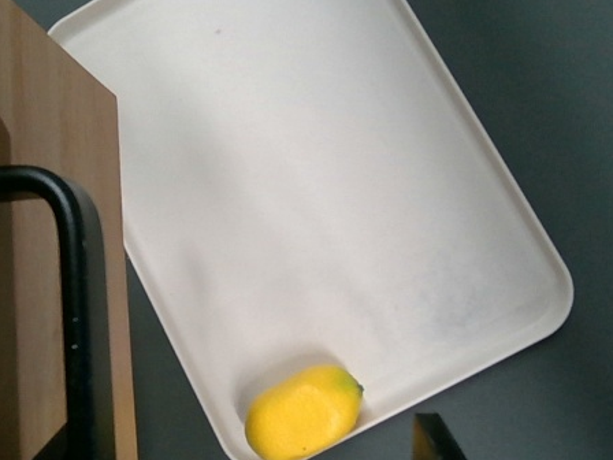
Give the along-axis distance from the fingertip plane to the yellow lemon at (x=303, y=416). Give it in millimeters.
171 mm
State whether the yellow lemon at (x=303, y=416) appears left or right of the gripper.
right
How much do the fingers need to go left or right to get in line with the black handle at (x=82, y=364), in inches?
left: 1.5 in
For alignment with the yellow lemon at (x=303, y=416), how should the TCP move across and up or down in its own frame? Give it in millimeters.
right: 20 mm, down: 81 mm
